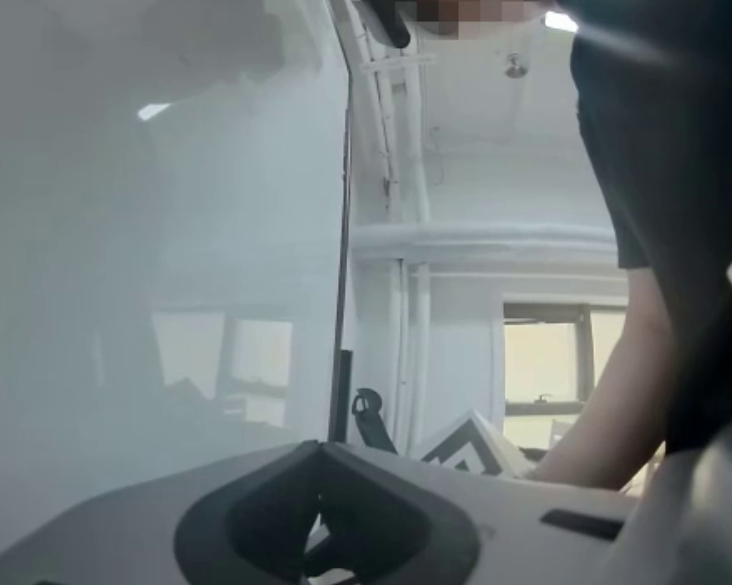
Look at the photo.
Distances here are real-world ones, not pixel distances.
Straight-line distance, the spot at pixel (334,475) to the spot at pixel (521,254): 6.7ft.
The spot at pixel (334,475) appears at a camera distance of 0.3ft.
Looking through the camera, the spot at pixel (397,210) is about 7.0ft away.
